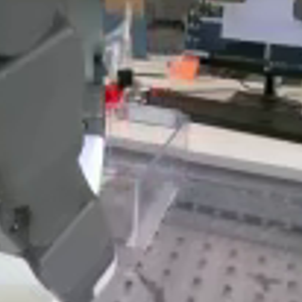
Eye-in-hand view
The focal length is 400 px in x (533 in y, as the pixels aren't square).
Seen from the camera, pixel (151, 104) lies at a depth of 1.06 m.
The camera sees pixel (265, 291) at a depth of 0.32 m.
In this image, the depth of pixel (285, 259) is roughly 0.36 m.
Looking through the camera, pixel (154, 259) is about 0.34 m away.
Checking pixel (133, 130) against pixel (221, 24), the one with less depth is pixel (133, 130).
